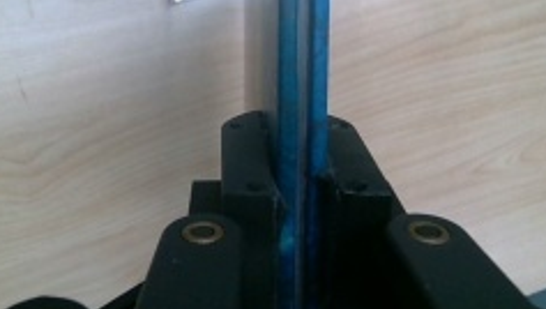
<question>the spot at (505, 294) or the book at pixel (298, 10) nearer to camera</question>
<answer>The spot at (505, 294).</answer>
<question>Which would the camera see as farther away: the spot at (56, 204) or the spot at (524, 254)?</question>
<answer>The spot at (524, 254).</answer>
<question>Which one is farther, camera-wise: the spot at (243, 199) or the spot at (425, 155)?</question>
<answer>The spot at (425, 155).</answer>
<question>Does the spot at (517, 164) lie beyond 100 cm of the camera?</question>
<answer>No.</answer>
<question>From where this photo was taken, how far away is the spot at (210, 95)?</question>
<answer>39.5 cm.</answer>
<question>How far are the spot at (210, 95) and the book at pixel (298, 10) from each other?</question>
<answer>30.9 cm.</answer>
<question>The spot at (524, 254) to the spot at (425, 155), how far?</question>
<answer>14.0 cm.</answer>
